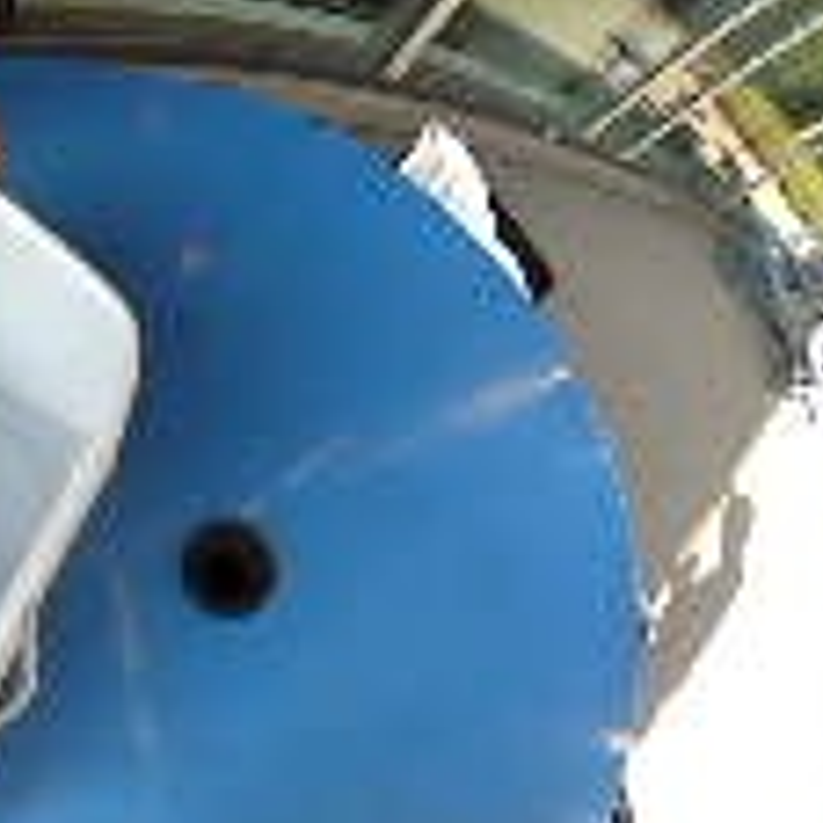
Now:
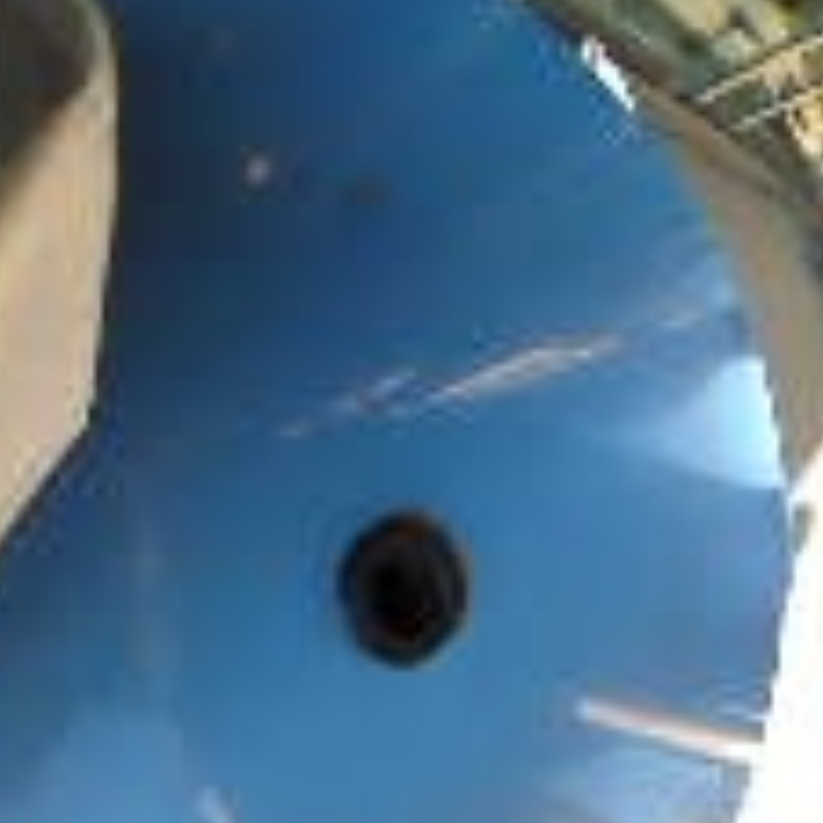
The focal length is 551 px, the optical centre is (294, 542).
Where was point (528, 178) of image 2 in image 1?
[320, 274]
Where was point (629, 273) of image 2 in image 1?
[417, 327]
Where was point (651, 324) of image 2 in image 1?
[441, 362]
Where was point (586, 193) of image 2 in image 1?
[375, 273]
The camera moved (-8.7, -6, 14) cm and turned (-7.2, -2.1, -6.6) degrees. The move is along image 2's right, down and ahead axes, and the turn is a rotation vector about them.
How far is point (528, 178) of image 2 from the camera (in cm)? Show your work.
In image 1: (320, 274)
Lens distortion: too large to triangulate
Depth by eye ≈ 32.1 cm
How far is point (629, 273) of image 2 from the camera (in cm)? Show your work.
In image 1: (417, 327)
Lens distortion: too large to triangulate
Depth by eye ≈ 36.1 cm
